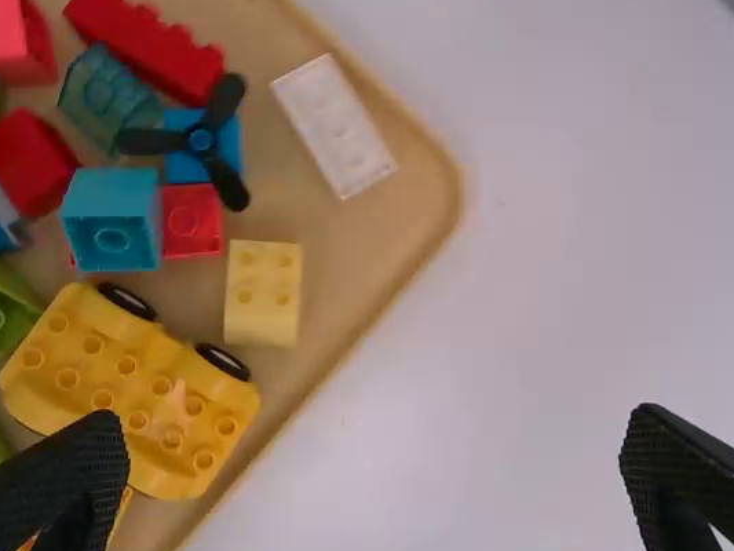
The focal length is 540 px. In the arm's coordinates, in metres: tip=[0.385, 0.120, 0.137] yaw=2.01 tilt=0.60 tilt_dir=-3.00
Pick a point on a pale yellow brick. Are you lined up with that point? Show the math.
Pale yellow brick: at (263, 294)
Going straight down, the gripper lands at: (308, 355)
Offset right in the image ≈ -0.021 m
Offset up in the image ≈ 0.029 m
Image right, in the arm's axes = (cos(yaw), sin(yaw)) = (cos(2.01), sin(2.01)) = (-0.425, 0.905)
Image up, in the arm's axes = (-sin(yaw), cos(yaw)) = (-0.905, -0.425)
Move = offset right × image right + offset up × image up = -0.021 × (-0.425, 0.905) + 0.029 × (-0.905, -0.425) = (-0.017, -0.031) m
Target = tip + move = (0.385, 0.120) + (-0.017, -0.031) = (0.368, 0.089) m
Length of the move = √((-0.017)² + (-0.031)²) = 0.035 m
Lined up (within 0.02 m)? 0.035 ≥ 0.02, so no
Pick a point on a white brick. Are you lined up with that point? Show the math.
White brick: at (335, 128)
Going straight down, the gripper lands at: (308, 355)
Offset right in the image ≈ 0.011 m
Offset up in the image ≈ 0.105 m
Image right, in the arm's axes = (cos(yaw), sin(yaw)) = (cos(2.01), sin(2.01)) = (-0.425, 0.905)
Image up, in the arm's axes = (-sin(yaw), cos(yaw)) = (-0.905, -0.425)
Move = offset right × image right + offset up × image up = 0.011 × (-0.425, 0.905) + 0.105 × (-0.905, -0.425) = (-0.100, -0.035) m
Target = tip + move = (0.385, 0.120) + (-0.100, -0.035) = (0.285, 0.085) m
Length of the move = √((-0.100)² + (-0.035)²) = 0.106 m
Lined up (within 0.02 m)? 0.106 ≥ 0.02, so no
